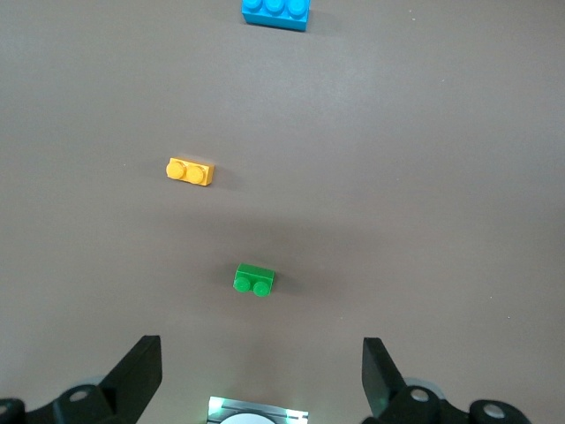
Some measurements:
Looking through the camera, the surface at (528, 251) is about 58.5 centimeters away.
The segment joining the surface at (390, 208) and the surface at (528, 251) has a length of 25.3 centimeters.
The surface at (390, 208) lies at roughly 57.5 centimeters from the camera.
From the viewpoint of this photo, the surface at (347, 155) is 55.8 centimeters away.
